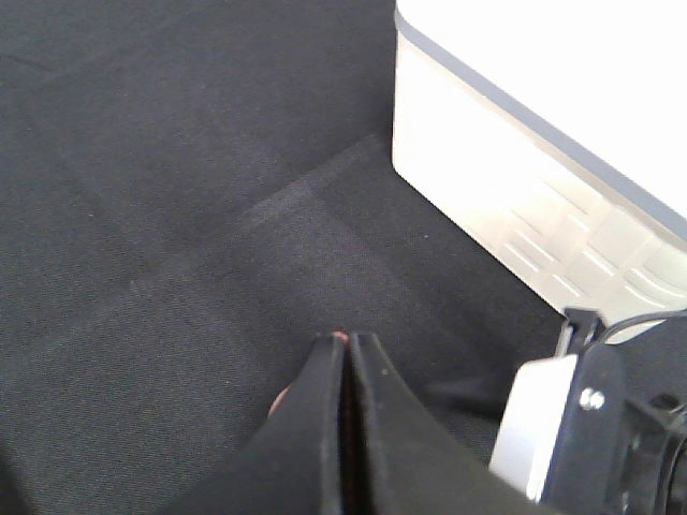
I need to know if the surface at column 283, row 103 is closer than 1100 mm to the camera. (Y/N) Y
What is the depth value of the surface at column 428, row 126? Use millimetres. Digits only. 511
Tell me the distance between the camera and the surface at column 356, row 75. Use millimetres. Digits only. 704
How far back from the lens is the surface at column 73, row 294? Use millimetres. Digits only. 534
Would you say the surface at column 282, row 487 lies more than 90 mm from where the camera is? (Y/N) N
